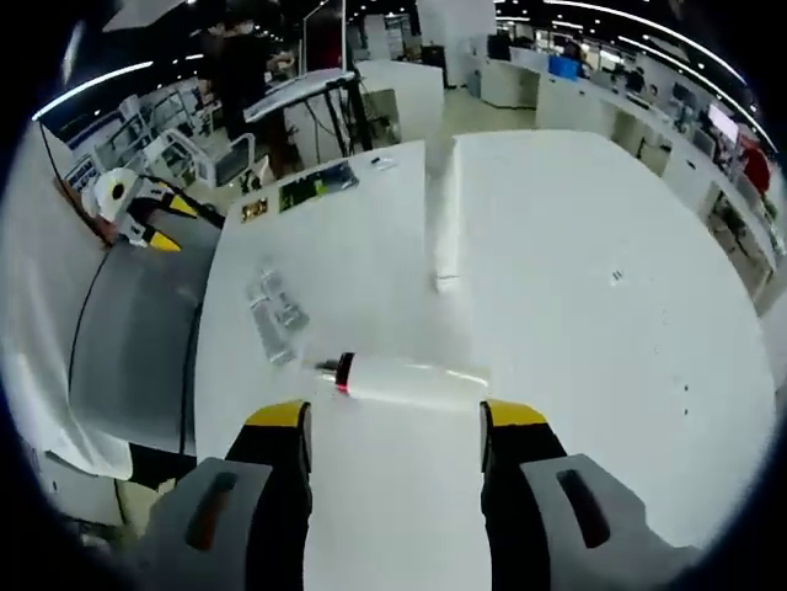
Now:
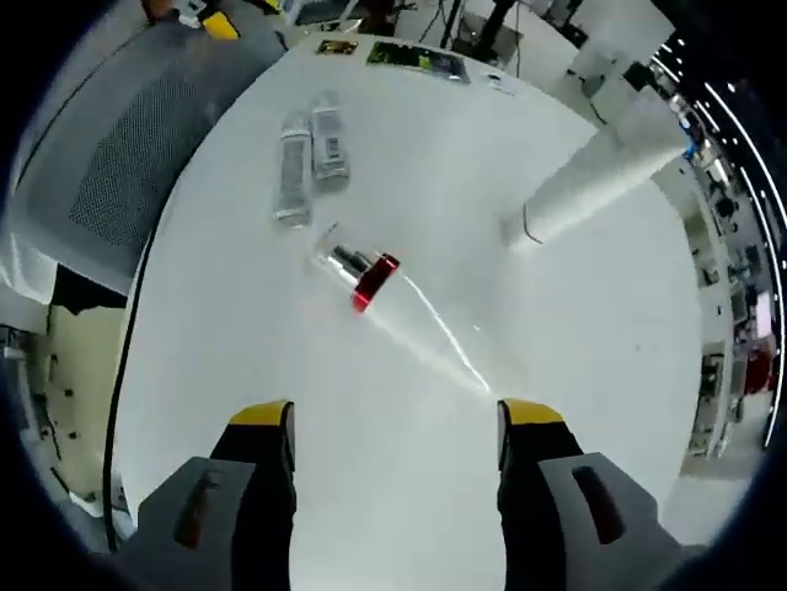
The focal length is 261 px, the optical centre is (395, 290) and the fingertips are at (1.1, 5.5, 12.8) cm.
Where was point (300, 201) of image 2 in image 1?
[282, 345]
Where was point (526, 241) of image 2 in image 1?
[445, 281]
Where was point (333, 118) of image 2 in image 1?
[276, 277]
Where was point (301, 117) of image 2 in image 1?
[256, 285]
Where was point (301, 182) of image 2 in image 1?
[276, 332]
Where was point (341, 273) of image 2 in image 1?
[324, 377]
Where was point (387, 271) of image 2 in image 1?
[350, 362]
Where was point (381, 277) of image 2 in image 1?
[348, 368]
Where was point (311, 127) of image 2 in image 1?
[265, 291]
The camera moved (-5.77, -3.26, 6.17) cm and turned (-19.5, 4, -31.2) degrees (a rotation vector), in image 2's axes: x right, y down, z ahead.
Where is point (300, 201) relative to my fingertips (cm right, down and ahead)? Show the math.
In image 1: (282, 345)
Lens distortion: too large to triangulate
Depth by eye: about 16.9 cm
Right of the camera: about -6.8 cm
Down from the camera: about -6.4 cm
From the fingertips = (right, down, depth) - fingertips = (-6.8, -6.4, 16.9) - (1.1, 5.5, 12.8) = (-7.9, -11.9, 4.1) cm
Between the fingers? no
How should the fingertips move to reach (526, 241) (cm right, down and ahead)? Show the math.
In image 1: (445, 281)
Lens distortion: too large to triangulate
Depth by eye: about 20.1 cm
Right of the camera: about 11.3 cm
Down from the camera: about -4.2 cm
From the fingertips = (right, down, depth) - fingertips = (11.3, -4.2, 20.1) - (1.1, 5.5, 12.8) = (10.2, -9.7, 7.3) cm
Between the fingers? no
